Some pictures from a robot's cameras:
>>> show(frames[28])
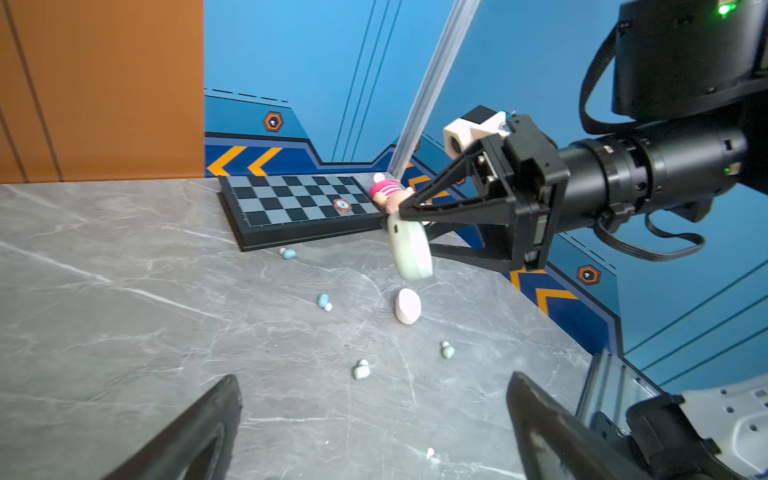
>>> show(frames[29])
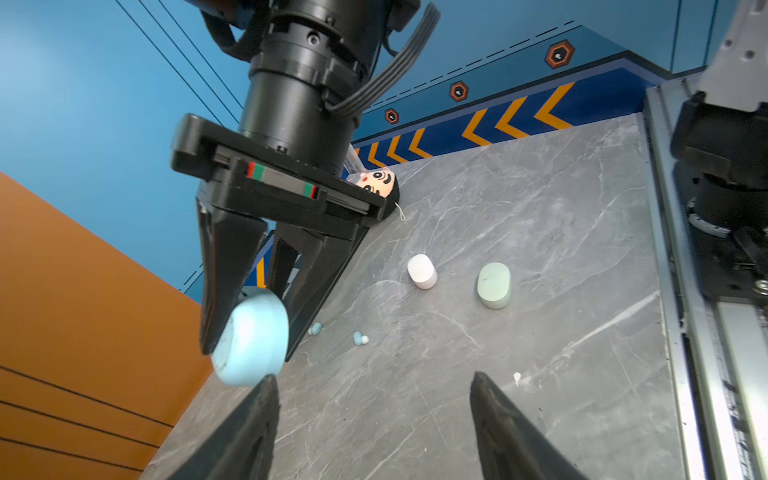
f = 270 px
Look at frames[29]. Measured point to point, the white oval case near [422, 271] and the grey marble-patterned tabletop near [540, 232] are 0.186 metres apart.
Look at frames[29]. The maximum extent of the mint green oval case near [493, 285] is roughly 0.061 metres.
